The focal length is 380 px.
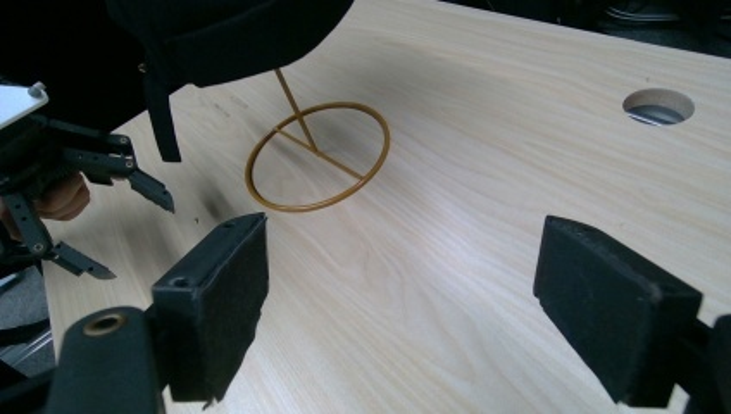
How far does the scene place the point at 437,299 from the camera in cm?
26.1

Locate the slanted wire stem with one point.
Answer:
[295,107]

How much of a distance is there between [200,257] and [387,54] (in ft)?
1.519

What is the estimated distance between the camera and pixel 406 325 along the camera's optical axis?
25.6 cm

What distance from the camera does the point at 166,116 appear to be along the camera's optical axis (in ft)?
0.909

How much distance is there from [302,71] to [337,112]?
0.125 m

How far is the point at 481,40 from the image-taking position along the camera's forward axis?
17.49 inches

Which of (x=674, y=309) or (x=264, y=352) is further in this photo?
(x=264, y=352)

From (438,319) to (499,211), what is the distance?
10.0 cm

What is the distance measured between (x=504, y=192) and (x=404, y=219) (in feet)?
0.274

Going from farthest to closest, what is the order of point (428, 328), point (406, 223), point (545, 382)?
point (406, 223) → point (428, 328) → point (545, 382)

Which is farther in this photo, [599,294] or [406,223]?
[406,223]

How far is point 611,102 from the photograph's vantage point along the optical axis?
1.083 feet

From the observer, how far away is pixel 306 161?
0.391 metres

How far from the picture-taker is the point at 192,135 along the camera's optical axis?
48.6 cm

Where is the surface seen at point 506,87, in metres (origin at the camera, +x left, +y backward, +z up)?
(-0.145, -0.381, 0.124)

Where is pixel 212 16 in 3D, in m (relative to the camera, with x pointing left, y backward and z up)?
(0.082, -0.201, 0.104)

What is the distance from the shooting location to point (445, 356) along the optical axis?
0.237 m
